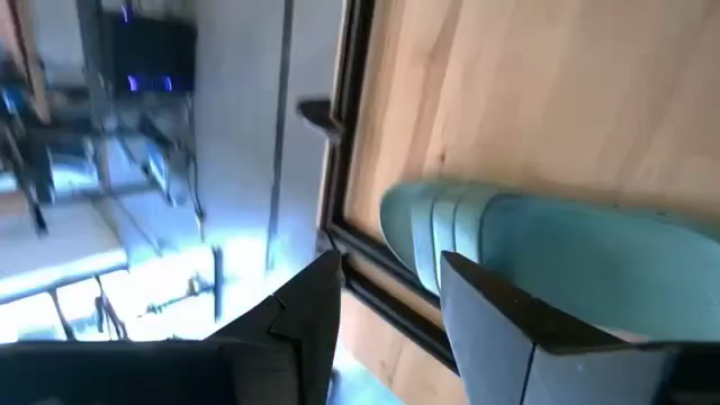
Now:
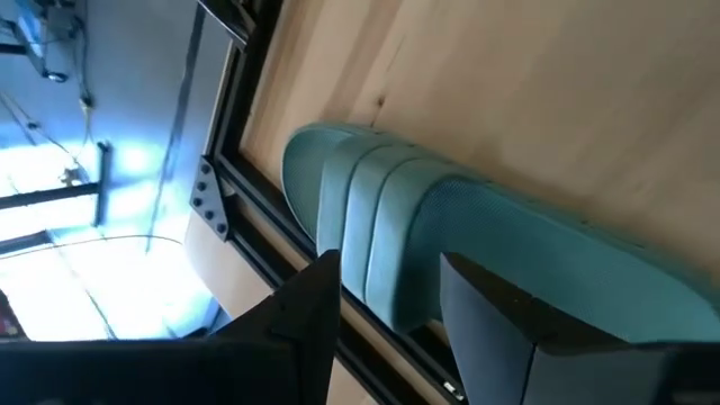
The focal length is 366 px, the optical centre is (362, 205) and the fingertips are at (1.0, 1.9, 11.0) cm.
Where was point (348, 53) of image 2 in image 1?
[412, 130]
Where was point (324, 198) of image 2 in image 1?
[416, 235]
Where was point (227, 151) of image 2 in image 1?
[336, 219]
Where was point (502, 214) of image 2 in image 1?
[548, 215]
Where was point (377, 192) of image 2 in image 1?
[452, 221]
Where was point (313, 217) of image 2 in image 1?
[411, 252]
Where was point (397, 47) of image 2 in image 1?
[446, 117]
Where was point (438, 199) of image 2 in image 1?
[496, 216]
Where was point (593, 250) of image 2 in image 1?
[627, 224]
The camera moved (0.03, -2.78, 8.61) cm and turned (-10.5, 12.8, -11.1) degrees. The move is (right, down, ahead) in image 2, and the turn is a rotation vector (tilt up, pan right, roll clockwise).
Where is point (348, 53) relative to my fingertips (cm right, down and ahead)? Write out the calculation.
In image 1: (412, 130)
Lens distortion: small
Corrected for the turn = (412, 130) rotated by (10.5, -12.8, 11.1) degrees = (351, 62)
Shift in y = 62 - 53 = 9 px, too small to triangulate
Depth ≈ 25.2 cm
Right of the camera = (x - centre x) * depth / focal length = (348 - 362) * 25.2 / 366 = -1.0 cm
Down from the camera = (y - centre y) * depth / focal length = (53 - 205) * 25.2 / 366 = -10.5 cm
Offset = (right, down, depth) - fingertips = (-1.0, -10.5, 25.2) - (1.0, 1.9, 11.0) = (-2.0, -12.4, 14.2) cm
Would the fingertips close on that exact spot? no
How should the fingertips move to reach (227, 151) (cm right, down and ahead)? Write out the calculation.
In image 1: (336, 219)
Lens distortion: small
Corrected for the turn = (336, 219) rotated by (10.5, -12.8, 11.1) degrees = (255, 137)
Shift in x = 255 - 227 = 28 px
Pixels from centre = 255 - 362 = -107 px
Depth = (focal length * move right - pixels from centre * move ahead) / shift = (366 * 0.03 - (-107) * 8.61) / 28 = (10.98 - (-921.27)) / 28 = 932.25 / 28 = 33.3 cm
Right of the camera = (x - centre x) * depth / focal length = (227 - 362) * 33.3 / 366 = -12.3 cm
Down from the camera = (y - centre y) * depth / focal length = (151 - 205) * 33.3 / 366 = -4.9 cm
Offset = (right, down, depth) - fingertips = (-12.3, -4.9, 33.3) - (1.0, 1.9, 11.0) = (-13.3, -6.8, 22.3) cm
Would the fingertips close on that exact spot? no
